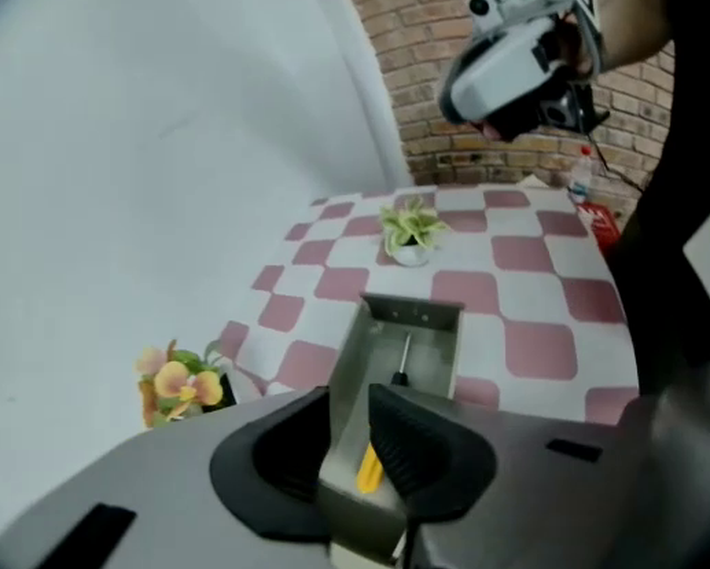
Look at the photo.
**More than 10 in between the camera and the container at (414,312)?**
No

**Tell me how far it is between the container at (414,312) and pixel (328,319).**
4.7 in

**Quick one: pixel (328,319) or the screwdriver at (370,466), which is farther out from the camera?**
Pixel (328,319)

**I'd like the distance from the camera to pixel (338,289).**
12.1 in

